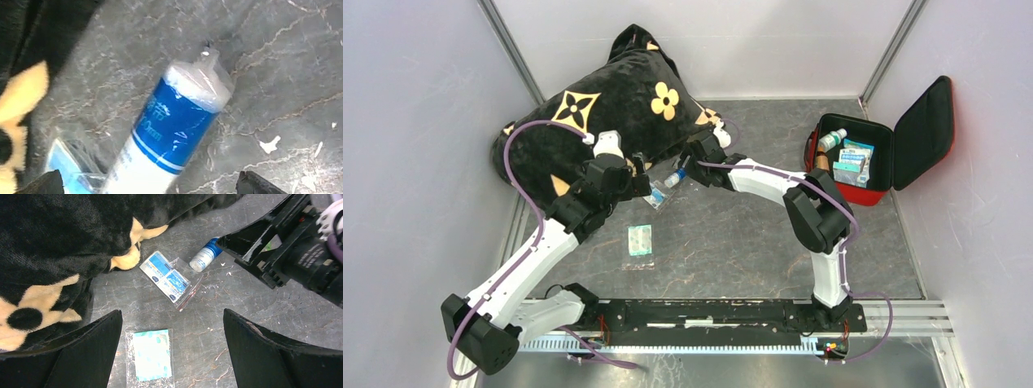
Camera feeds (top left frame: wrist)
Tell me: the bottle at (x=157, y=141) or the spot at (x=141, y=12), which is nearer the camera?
The bottle at (x=157, y=141) is nearer.
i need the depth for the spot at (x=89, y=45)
Depth: 24.4cm.
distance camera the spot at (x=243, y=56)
Looks like 19.1cm.
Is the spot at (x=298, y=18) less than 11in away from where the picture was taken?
Yes.
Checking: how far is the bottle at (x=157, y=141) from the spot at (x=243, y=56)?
I'd say 5.9cm.
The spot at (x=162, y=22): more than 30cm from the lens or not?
No.
